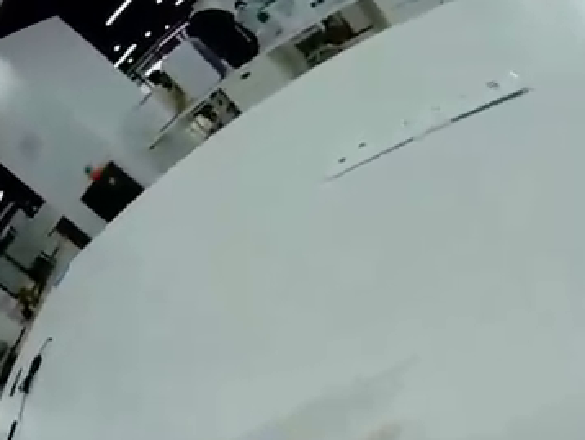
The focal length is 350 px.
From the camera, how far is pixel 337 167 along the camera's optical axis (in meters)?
0.454

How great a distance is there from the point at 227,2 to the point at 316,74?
5.597 m

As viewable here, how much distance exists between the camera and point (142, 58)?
4.868 metres

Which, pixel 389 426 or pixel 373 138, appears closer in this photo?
pixel 389 426

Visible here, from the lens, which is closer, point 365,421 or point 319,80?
point 365,421

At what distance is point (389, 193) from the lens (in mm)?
355

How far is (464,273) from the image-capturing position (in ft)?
0.780

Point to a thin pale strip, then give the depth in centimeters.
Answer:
(427, 125), 40.1 centimeters

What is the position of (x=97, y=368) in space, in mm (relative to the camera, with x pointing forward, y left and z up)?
(493, 344, -252)

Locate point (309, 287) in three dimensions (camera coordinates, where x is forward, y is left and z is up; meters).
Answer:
(0.330, -0.017, -0.065)

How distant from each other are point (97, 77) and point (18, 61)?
72.7cm

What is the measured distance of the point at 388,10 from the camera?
1.792 metres

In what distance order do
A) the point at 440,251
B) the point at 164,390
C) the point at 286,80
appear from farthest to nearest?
the point at 286,80, the point at 164,390, the point at 440,251

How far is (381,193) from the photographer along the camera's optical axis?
0.364m

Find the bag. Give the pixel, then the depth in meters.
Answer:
(379, 439), 0.185 meters

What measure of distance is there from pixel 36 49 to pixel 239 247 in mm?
2916

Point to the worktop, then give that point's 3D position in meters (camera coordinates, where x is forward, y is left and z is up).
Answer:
(518,273), at (0.208, -0.165, -0.030)

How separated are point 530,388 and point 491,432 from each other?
0.036 metres

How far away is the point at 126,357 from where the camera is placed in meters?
0.451

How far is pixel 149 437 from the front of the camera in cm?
30.1
